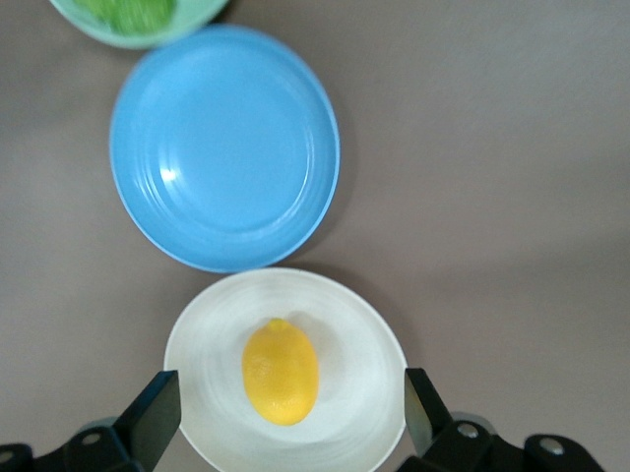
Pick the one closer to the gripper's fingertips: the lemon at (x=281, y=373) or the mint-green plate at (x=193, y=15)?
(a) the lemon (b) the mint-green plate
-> a
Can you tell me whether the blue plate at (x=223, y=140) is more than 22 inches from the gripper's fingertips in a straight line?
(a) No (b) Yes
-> a
